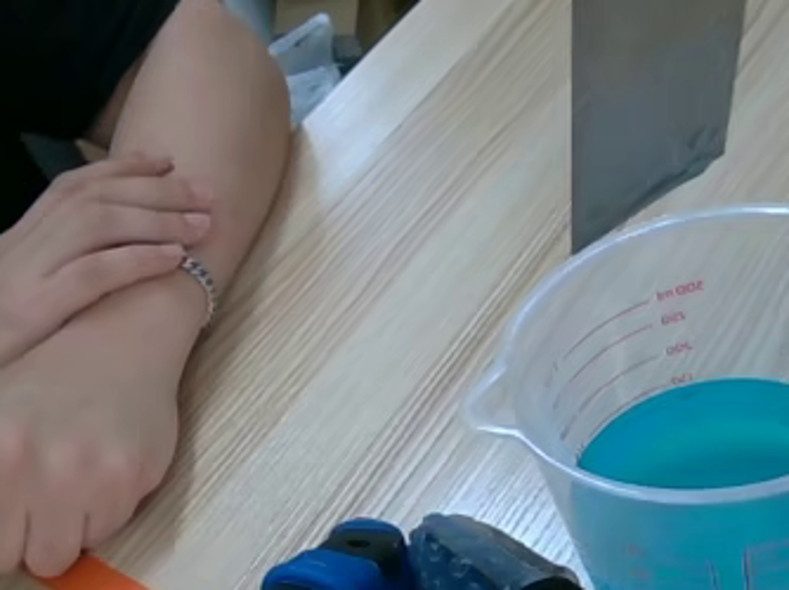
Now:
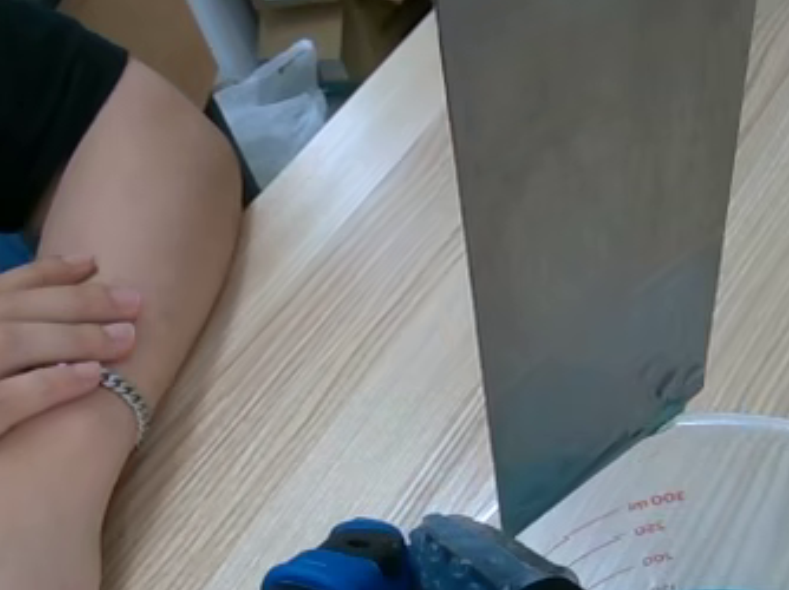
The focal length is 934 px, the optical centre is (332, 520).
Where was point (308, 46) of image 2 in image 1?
[324, 20]
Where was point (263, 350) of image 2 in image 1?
[316, 242]
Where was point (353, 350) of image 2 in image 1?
[400, 238]
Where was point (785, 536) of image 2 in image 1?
[785, 317]
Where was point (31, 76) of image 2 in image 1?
out of view
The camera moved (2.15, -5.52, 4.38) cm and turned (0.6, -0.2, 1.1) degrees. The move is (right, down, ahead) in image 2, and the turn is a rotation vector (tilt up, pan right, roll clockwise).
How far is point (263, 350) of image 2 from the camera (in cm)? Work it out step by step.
In image 1: (316, 242)
Lens distortion: small
Corrected for the turn = (316, 242) rotated by (-0.6, 0.2, -1.1) degrees = (314, 253)
Shift in y = 253 - 350 = -97 px
Pixels from centre = 253 - 520 = -267 px
Depth = (focal length * move down - pixels from centre * move ahead) / shift = (934 * (-5.52) - (-267) * 4.38) / (-97) = (-5155.68 - (-1169.46)) / (-97) = -3986.22 / (-97) = 41.1 cm
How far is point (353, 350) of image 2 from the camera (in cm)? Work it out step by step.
In image 1: (400, 238)
Lens distortion: small
Corrected for the turn = (400, 238) rotated by (-0.6, 0.2, -1.1) degrees = (398, 247)
Shift in y = 247 - 350 = -103 px
Pixels from centre = 247 - 520 = -273 px
Depth = (focal length * move down - pixels from centre * move ahead) / shift = (934 * (-5.52) - (-273) * 4.38) / (-103) = (-5155.68 - (-1195.74)) / (-103) = -3959.94 / (-103) = 38.4 cm
